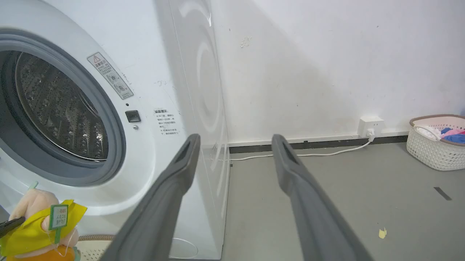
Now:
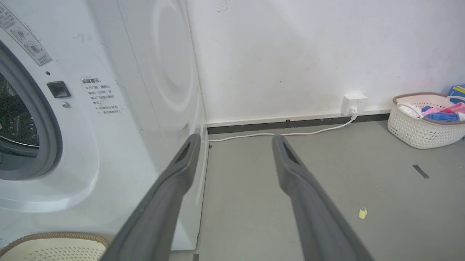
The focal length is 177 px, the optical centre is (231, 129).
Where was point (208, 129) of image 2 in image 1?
[230, 148]
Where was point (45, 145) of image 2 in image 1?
[112, 158]
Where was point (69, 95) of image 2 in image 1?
[139, 120]
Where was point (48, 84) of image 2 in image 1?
[125, 112]
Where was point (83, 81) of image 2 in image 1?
[155, 111]
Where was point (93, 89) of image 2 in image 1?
[161, 117]
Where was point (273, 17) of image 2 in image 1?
[289, 51]
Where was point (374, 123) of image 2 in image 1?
[392, 145]
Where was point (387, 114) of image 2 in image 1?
[405, 136]
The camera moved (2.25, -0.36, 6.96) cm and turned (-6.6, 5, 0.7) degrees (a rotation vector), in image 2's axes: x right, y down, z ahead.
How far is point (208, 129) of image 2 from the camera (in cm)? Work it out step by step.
Same point in image 1: (230, 148)
Lens distortion: small
Without the rotation = (230, 148) rotated by (6.6, -5, -0.7) degrees = (215, 128)
Shift in x = 215 - 208 = 7 px, too small to triangulate
Depth ~ 87.7 cm
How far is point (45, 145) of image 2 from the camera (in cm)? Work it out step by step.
Same point in image 1: (112, 158)
Lens distortion: too large to triangulate
Depth ~ 27.2 cm
